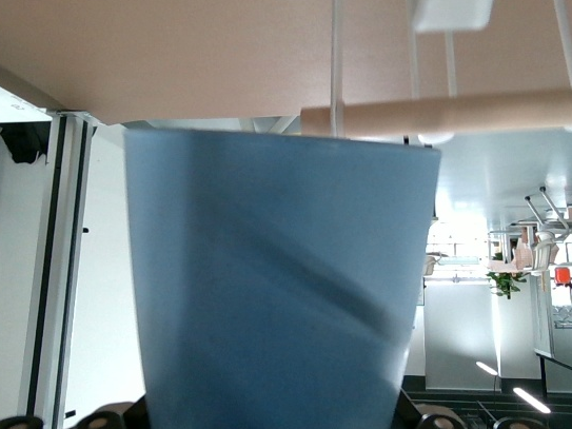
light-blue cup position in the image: [279, 307]
